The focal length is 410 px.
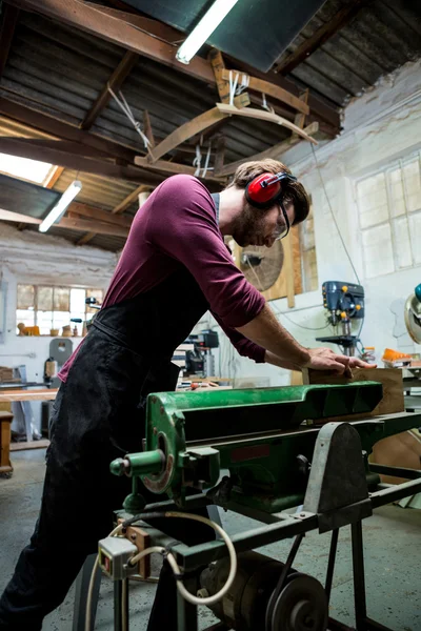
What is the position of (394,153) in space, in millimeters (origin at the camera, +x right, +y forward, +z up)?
(1633, 3641, 1446)

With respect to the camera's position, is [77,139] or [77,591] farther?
[77,139]

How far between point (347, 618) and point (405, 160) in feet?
11.7

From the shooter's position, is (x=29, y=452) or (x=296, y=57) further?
(x=29, y=452)

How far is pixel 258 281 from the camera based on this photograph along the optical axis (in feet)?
16.1

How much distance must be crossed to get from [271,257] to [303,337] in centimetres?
102

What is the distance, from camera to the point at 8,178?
365 centimetres

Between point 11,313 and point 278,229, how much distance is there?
644 cm

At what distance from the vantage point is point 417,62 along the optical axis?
3.53m

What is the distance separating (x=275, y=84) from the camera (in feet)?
11.5

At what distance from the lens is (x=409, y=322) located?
99.3 inches

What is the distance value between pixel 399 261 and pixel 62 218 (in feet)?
15.3

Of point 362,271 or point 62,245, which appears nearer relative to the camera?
point 362,271

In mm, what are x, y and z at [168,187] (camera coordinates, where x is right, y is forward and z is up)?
(-100, 981, 306)

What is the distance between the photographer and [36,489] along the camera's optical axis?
3.15 meters

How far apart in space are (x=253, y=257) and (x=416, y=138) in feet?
6.55

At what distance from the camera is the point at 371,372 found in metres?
1.18

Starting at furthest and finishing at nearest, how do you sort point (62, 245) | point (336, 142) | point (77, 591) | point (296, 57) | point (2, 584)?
point (62, 245), point (336, 142), point (296, 57), point (2, 584), point (77, 591)

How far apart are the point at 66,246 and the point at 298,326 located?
198 inches

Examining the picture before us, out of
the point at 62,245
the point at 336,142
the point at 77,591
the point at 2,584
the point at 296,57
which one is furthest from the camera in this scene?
the point at 62,245

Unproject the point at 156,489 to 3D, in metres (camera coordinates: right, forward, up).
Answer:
(-0.09, 0.70, -0.30)

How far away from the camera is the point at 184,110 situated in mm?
3936

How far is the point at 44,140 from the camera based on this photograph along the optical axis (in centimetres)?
406
